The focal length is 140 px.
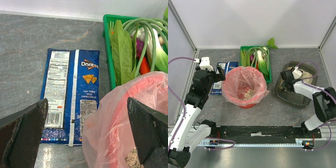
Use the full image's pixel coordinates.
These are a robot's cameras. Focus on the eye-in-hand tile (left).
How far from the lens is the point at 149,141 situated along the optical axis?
94 millimetres

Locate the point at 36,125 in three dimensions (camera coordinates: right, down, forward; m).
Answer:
(-0.040, 0.035, 0.118)

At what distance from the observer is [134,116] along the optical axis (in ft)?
0.41

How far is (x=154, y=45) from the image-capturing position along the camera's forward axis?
16.45 inches

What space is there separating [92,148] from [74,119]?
15.0 centimetres

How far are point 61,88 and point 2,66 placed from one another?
0.21 metres

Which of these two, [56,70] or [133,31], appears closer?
[56,70]

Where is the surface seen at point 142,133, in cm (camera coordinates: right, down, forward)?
(4.6, 3.9, 10.6)

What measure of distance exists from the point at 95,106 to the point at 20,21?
444 mm

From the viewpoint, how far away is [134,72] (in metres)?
0.41

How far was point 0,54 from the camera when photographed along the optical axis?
471mm

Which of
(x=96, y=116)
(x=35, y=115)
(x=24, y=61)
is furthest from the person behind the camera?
(x=24, y=61)

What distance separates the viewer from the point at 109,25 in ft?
1.74

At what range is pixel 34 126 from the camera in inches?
4.44

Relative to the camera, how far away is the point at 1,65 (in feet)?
1.49

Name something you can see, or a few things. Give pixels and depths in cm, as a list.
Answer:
- pink bag (146, 93): 22.2 cm

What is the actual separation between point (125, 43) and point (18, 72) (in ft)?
1.14

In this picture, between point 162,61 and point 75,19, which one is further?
point 75,19
